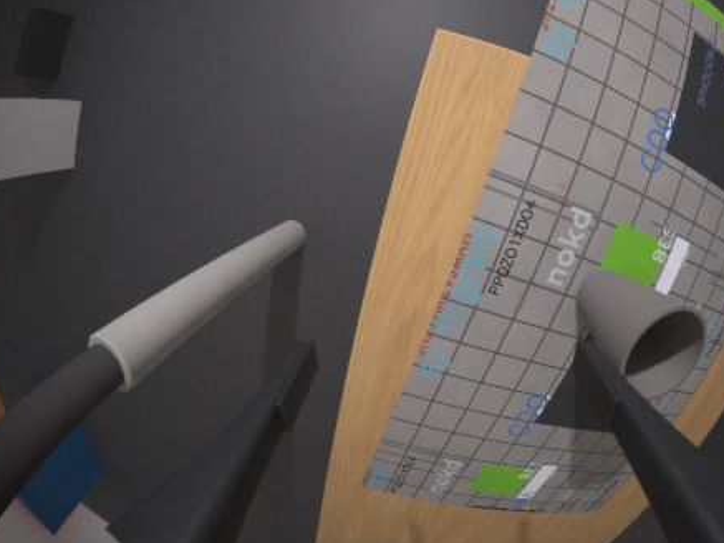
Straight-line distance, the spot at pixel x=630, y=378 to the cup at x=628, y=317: 5.8 cm.
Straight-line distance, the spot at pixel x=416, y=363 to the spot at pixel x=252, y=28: 111.0 cm.
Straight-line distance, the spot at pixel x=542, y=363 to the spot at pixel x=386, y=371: 15.1 cm.
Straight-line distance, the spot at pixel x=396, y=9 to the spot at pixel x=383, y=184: 53.3 cm.
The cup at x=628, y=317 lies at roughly 18.3 cm from the camera.
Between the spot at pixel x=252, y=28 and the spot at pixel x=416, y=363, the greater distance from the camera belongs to the spot at pixel x=252, y=28.
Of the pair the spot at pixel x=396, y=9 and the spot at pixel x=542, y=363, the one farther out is the spot at pixel x=396, y=9.
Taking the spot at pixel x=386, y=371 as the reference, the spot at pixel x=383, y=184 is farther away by 66.5 cm.
